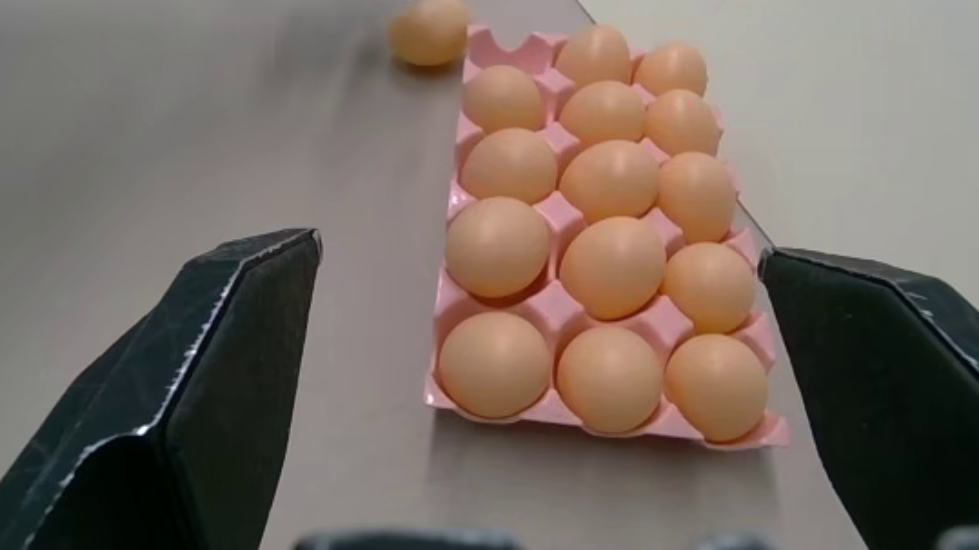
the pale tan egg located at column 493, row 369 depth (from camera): 10 inches.
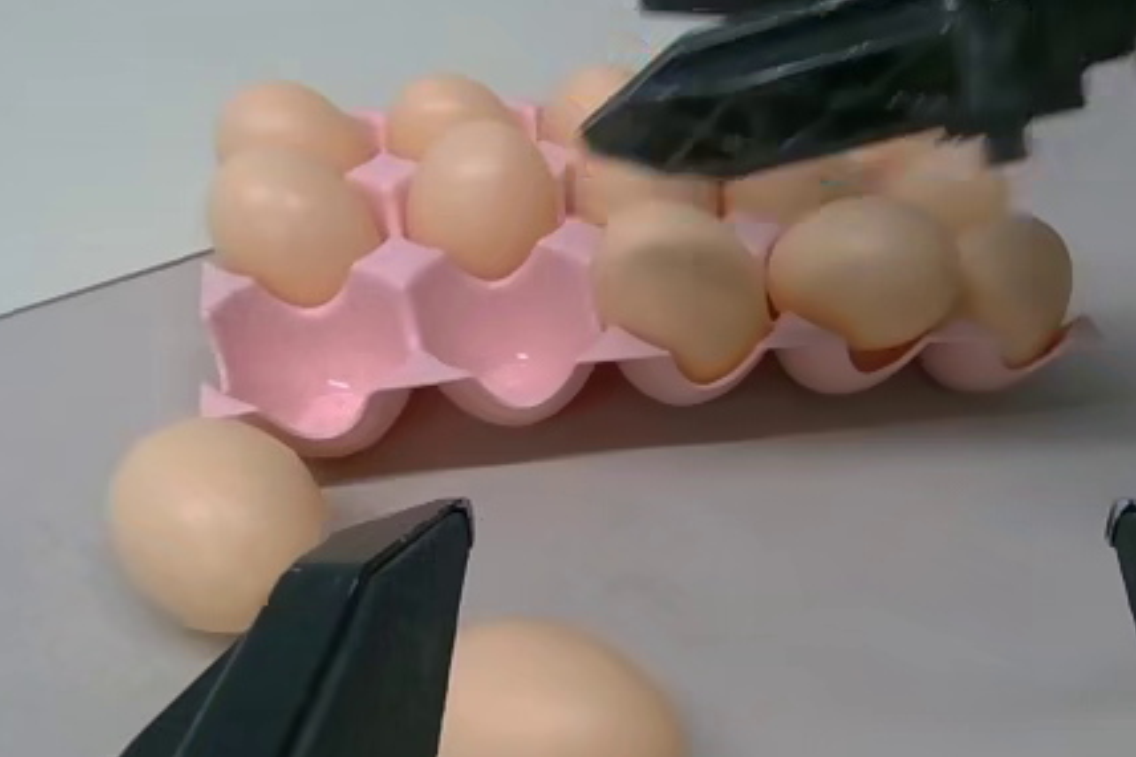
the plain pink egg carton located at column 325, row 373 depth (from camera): 10 inches.
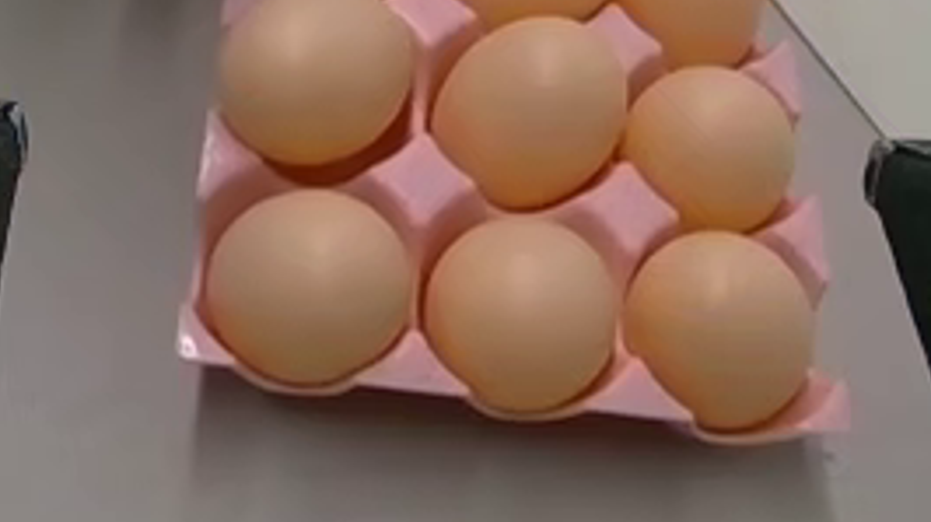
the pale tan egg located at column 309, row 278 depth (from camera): 11 inches.
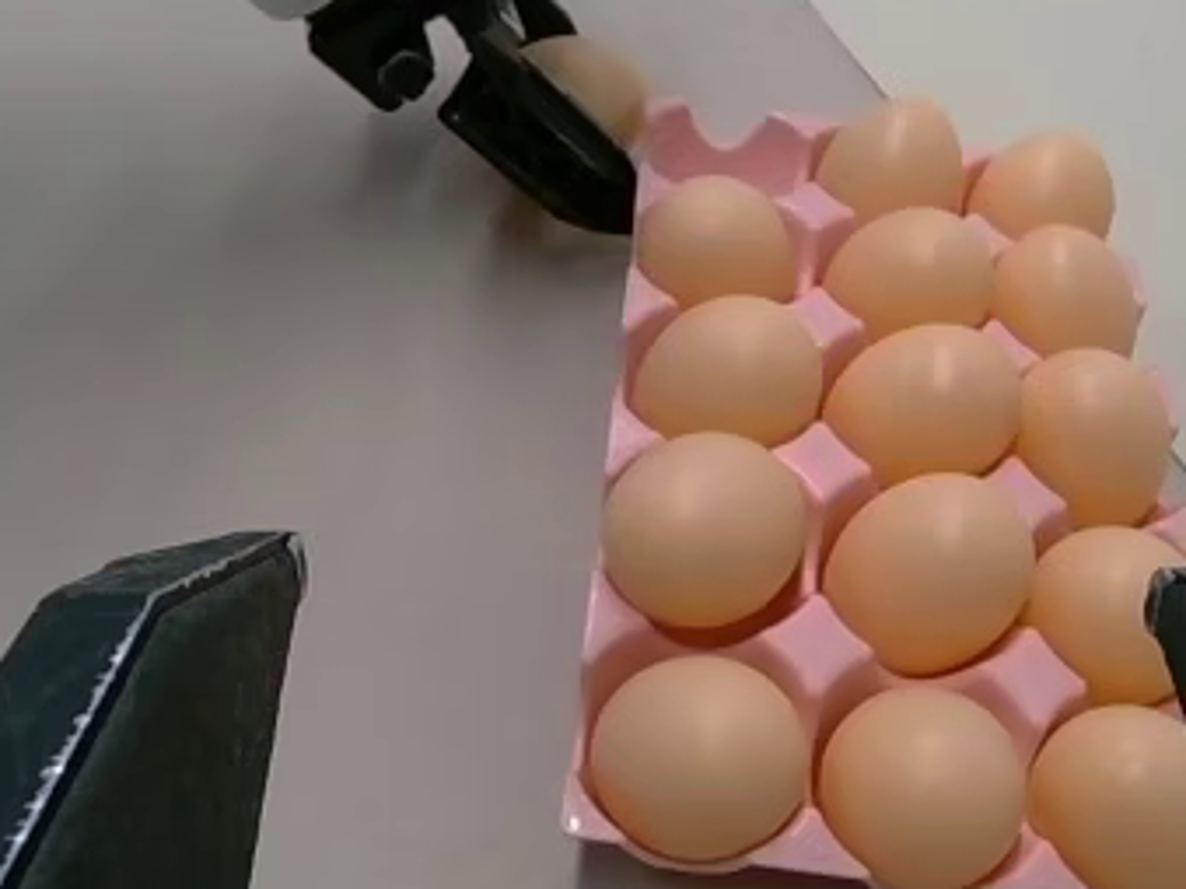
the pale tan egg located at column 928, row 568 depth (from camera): 11 inches.
